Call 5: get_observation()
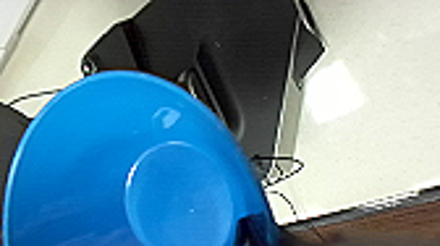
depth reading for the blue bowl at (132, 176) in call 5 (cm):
19
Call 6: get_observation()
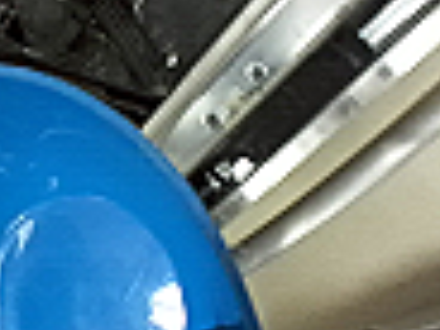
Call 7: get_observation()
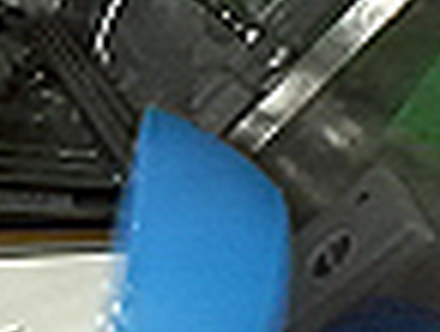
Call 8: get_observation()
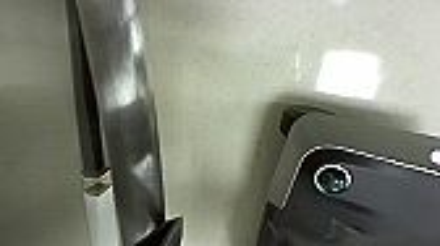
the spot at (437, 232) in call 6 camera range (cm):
81
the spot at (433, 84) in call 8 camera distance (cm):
56
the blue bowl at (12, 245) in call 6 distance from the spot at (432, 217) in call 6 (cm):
78
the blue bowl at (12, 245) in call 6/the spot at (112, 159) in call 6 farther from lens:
blue bowl at (12, 245) in call 6
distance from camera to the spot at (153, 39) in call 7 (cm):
90
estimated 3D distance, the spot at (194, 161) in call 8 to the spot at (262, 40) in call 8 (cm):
43
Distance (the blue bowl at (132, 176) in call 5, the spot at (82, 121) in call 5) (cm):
6
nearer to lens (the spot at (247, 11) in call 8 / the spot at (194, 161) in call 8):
spot at (247, 11) in call 8
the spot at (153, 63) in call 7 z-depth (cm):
89
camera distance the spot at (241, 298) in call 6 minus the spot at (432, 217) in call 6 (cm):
-71
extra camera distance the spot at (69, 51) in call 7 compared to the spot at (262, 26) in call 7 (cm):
14
